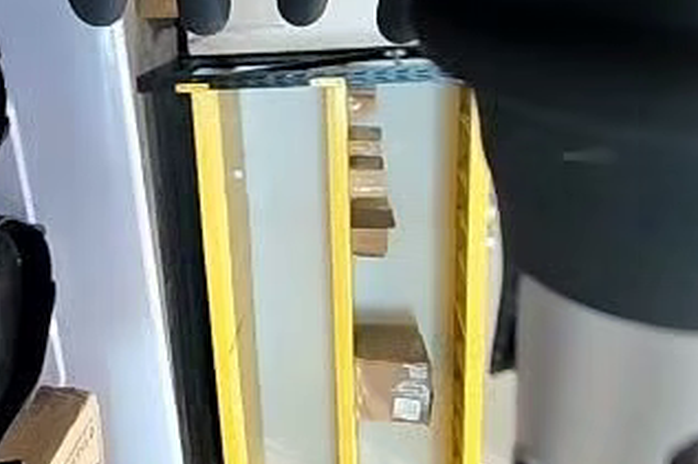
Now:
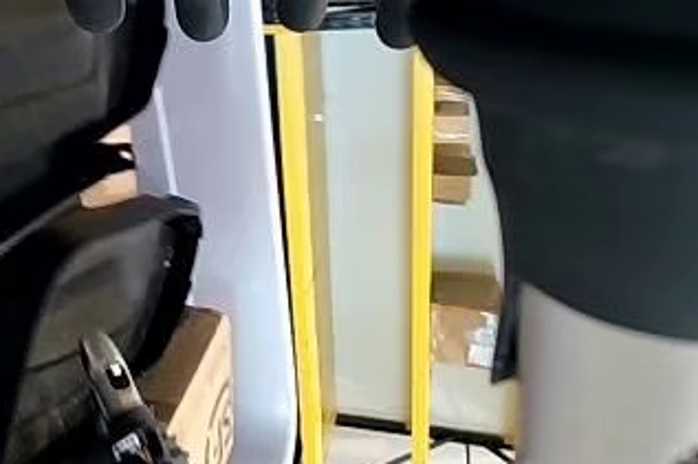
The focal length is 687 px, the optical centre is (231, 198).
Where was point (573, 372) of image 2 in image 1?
on the gripper
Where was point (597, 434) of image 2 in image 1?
on the gripper
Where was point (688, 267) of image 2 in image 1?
on the gripper
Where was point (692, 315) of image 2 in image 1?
on the gripper
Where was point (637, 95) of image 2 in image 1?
on the gripper
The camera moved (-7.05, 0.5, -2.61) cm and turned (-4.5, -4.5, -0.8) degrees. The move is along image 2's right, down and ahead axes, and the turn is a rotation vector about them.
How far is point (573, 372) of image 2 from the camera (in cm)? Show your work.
Same point in image 1: it moves with the camera, so can't triangulate
Estimated depth ≈ 7.0 cm
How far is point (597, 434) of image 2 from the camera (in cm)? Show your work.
Same point in image 1: it moves with the camera, so can't triangulate
Estimated depth ≈ 7.1 cm
